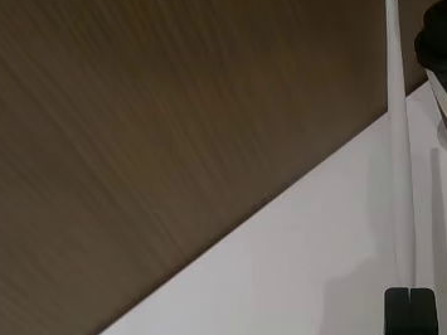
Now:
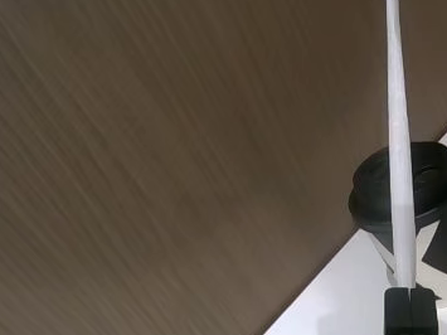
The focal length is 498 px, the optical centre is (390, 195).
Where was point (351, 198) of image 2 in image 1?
[419, 38]
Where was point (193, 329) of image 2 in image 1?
[242, 151]
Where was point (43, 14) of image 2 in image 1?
out of view
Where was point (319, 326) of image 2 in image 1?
[363, 172]
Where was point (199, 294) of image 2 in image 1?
[252, 117]
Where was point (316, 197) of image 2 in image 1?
[376, 47]
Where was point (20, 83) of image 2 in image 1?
out of view
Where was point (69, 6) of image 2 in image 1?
out of view
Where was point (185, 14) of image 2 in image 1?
out of view
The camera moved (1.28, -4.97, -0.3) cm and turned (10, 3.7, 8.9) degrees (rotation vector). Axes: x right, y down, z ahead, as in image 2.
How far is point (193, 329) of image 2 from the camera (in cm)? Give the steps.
Same point in image 1: (242, 151)
Lens distortion: small
Corrected for the turn = (242, 151) rotated by (-10, -3.7, -8.9) degrees = (207, 264)
Disparity in y = 264 - 329 = -65 px
Pixels from centre = 264 - 195 = 69 px
Depth = (focal length × move down - pixels from centre × move ahead) / disparity = (498 × (-4.97) - 69 × (-0.3)) / (-65) = (-2475.06 - (-20.7)) / (-65) = -2454.36 / (-65) = 37.8 cm
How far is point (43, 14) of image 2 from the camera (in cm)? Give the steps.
Same point in image 1: out of view, so can't triangulate
Depth ≈ 28.0 cm
